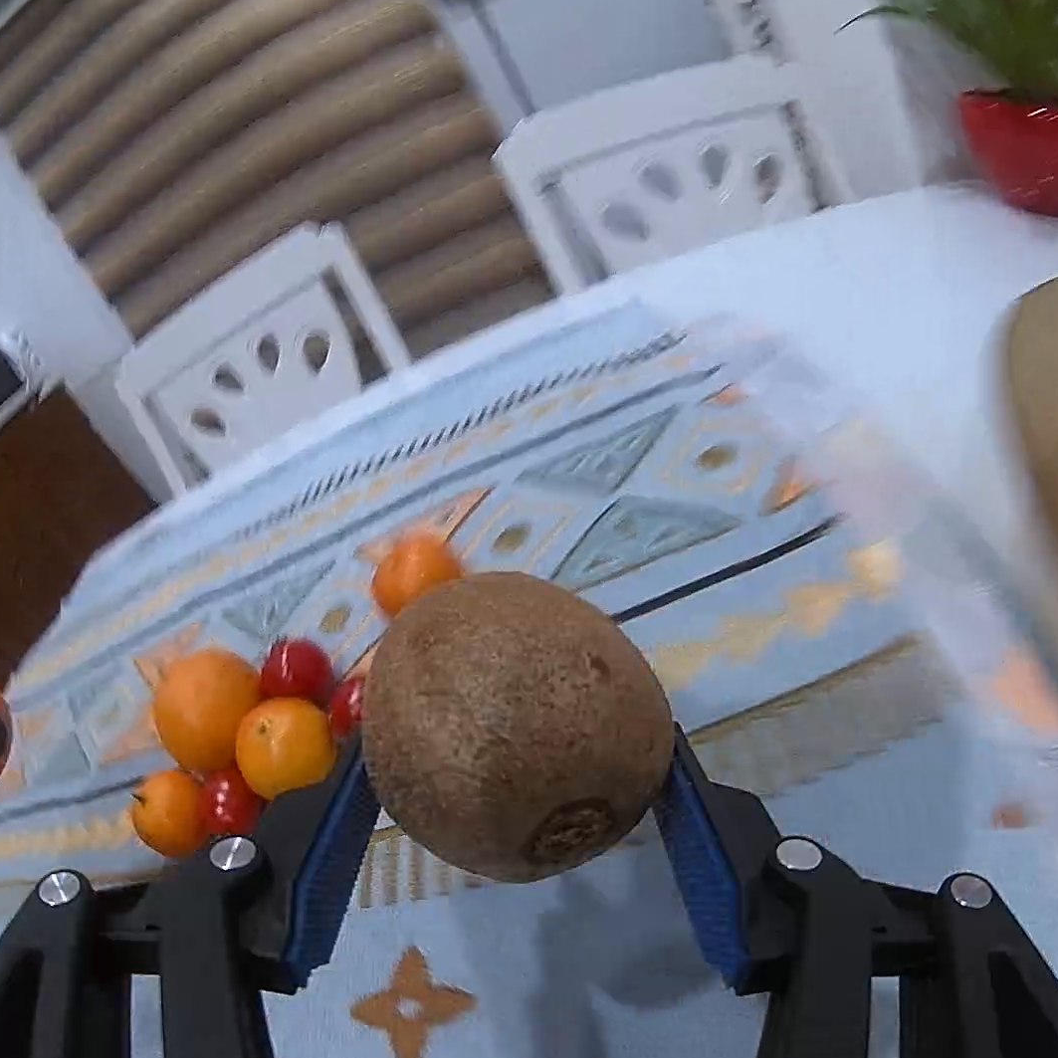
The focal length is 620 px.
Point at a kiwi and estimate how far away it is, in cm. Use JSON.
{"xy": [515, 719], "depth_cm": 8.9}
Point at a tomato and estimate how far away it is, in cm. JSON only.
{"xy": [338, 701], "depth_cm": 23.5}
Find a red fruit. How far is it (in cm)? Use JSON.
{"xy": [300, 670], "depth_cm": 25.8}
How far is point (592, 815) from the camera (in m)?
0.091
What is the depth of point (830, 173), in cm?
50.8
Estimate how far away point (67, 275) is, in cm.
139.7
